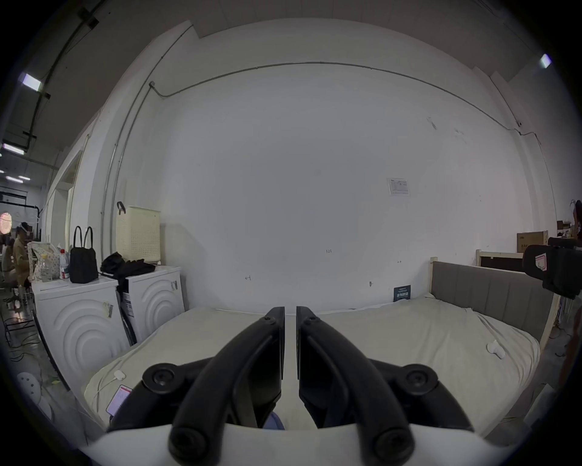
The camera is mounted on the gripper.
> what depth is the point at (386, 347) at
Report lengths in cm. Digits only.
62.6
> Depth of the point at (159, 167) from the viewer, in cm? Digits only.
147.4
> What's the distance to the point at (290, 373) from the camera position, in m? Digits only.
0.542
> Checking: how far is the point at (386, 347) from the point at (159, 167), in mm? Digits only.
2485
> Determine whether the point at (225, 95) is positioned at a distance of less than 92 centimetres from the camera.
nope
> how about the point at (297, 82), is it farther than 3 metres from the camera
nope
